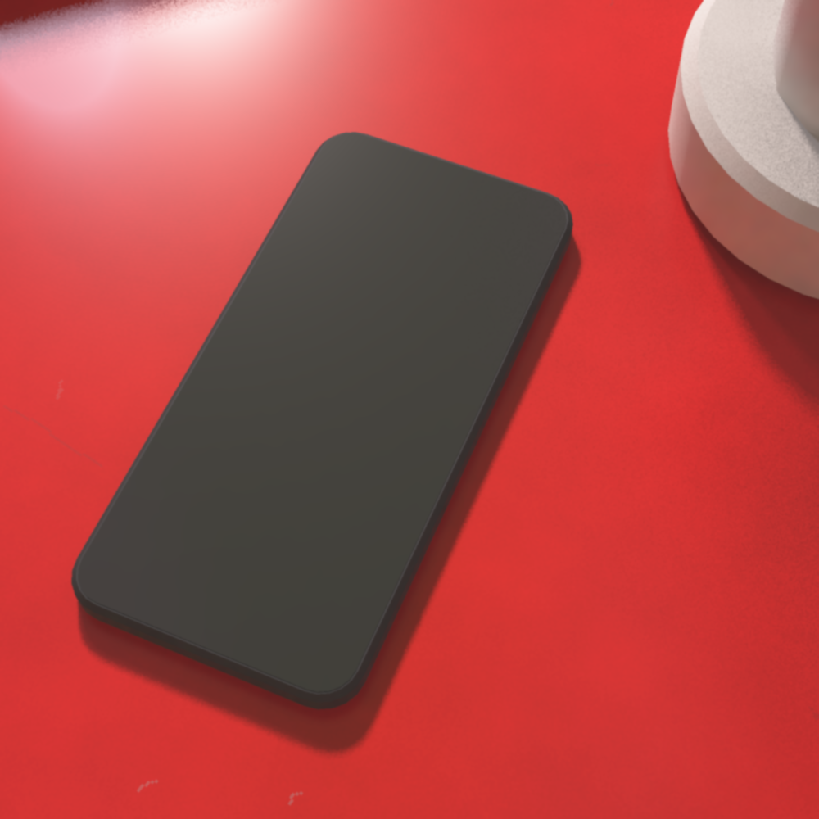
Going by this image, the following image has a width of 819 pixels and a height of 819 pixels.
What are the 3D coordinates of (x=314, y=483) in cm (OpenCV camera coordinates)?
(-2.4, 1.9, 38.3)

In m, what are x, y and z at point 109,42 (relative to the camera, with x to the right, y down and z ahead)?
(-0.093, -0.113, 0.470)

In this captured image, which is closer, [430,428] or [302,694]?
[302,694]

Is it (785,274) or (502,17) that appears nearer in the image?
(785,274)

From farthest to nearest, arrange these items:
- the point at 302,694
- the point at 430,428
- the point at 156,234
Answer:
the point at 156,234 > the point at 430,428 > the point at 302,694

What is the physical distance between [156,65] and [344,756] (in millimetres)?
224

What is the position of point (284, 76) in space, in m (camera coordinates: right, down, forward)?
(-0.038, -0.101, 0.462)

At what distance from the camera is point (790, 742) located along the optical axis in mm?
356

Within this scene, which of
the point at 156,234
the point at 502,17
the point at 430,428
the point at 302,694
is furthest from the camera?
the point at 502,17

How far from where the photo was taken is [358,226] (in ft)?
1.388

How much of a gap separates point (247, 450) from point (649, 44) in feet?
0.603

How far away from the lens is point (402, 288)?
0.412m

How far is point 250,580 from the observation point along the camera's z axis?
371mm

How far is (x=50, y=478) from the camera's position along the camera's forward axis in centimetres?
39.5

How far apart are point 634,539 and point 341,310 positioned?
99mm

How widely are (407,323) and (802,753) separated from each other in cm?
14.7

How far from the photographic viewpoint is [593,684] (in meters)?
0.364

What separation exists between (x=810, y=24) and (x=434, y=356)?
0.414 feet

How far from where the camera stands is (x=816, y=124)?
39.8 cm

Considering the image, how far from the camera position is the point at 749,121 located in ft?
1.326

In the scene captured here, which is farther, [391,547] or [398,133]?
[398,133]

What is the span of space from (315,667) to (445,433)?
0.070 m

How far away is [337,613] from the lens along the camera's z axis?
1.200 ft
